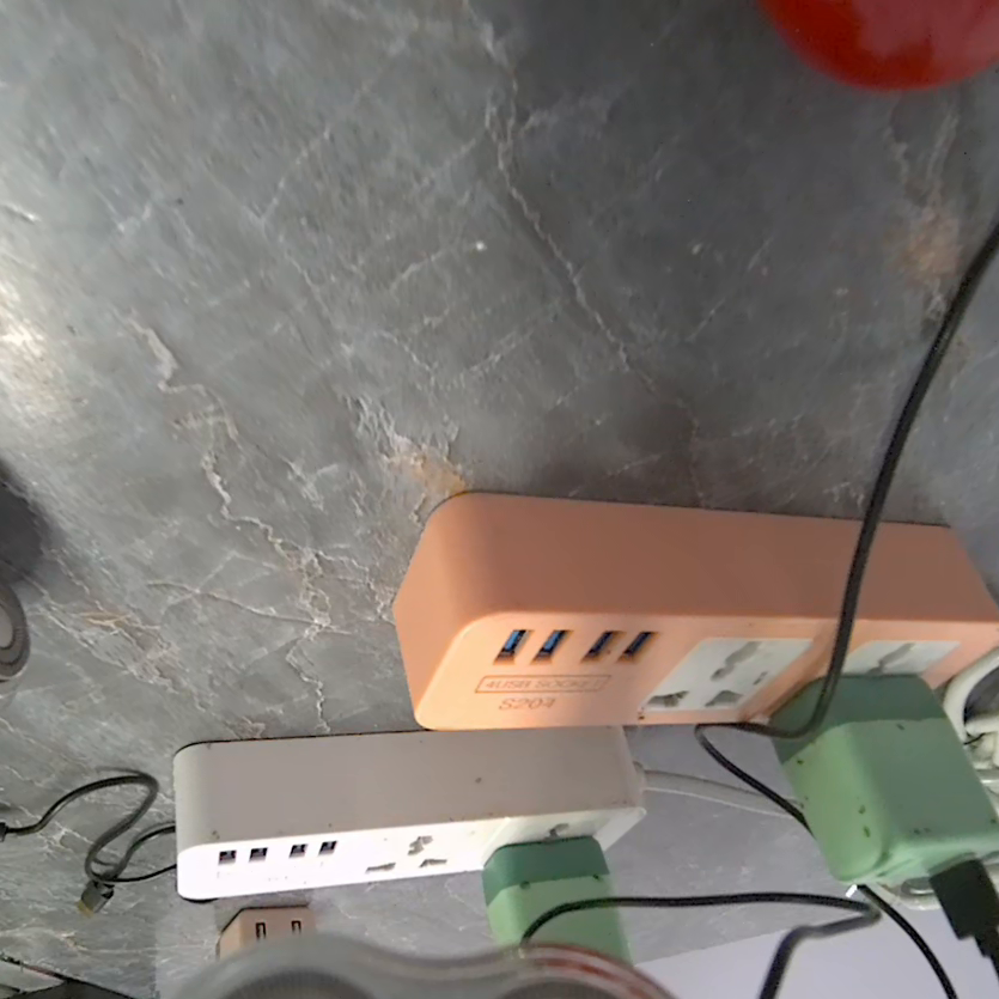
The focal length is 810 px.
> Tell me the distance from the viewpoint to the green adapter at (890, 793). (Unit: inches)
7.8
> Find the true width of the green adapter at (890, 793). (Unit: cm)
4.4
